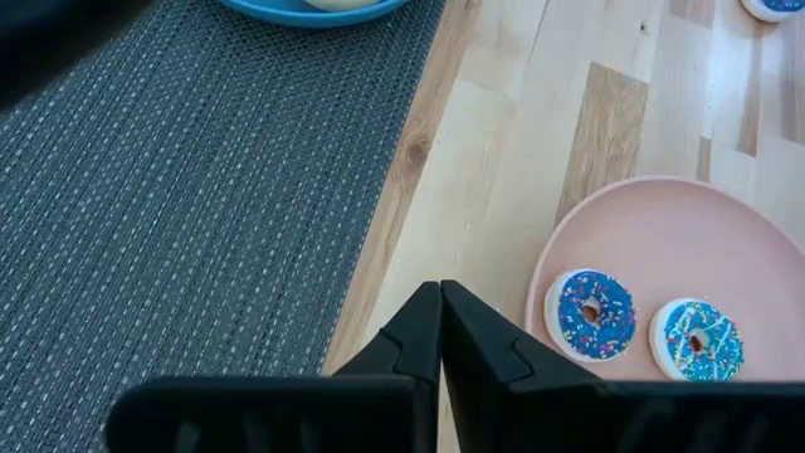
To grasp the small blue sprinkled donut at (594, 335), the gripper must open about 0.05 metres.
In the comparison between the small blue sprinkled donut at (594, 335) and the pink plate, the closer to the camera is the small blue sprinkled donut.
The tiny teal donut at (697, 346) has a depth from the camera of 0.22 metres.
